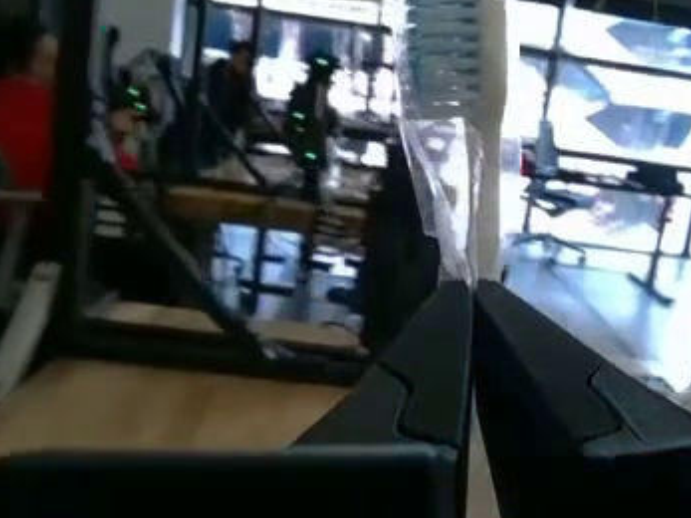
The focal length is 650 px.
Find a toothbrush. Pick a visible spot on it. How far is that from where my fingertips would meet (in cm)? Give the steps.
Where the fingertips would meet: pixel (484, 312), depth ≈ 10.9 cm
Toothbrush: pixel (457, 0), depth ≈ 11.2 cm
Forward = object depth − fingertip depth = 11.2 − 10.9 = 0.3 cm
Right of the fingertips ≈ -0.4 cm
Down from the fingertips ≈ -5.3 cm
Distance = √(forward² + right² + down²) = √(0.3² + (-0.4)² + (-5.3)²) = 5.3 cm
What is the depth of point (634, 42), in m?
4.588
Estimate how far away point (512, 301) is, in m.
0.094
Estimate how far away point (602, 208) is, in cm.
459.9
